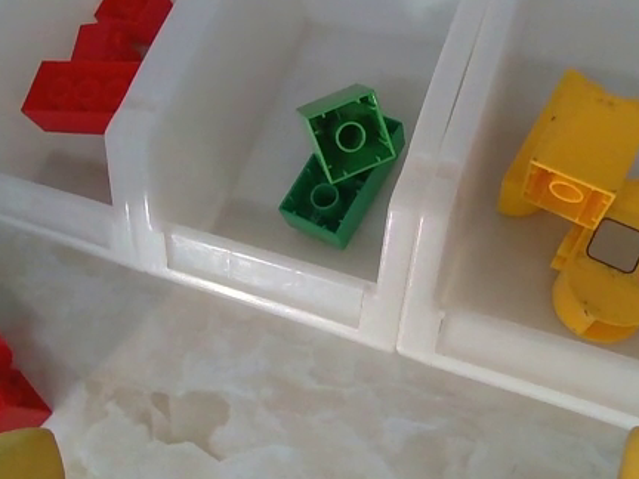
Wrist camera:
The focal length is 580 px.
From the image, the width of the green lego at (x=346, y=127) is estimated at 0.03 metres.
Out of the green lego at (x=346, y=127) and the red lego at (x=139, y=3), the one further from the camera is the red lego.
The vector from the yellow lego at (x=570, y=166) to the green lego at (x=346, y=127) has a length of 0.09 metres.
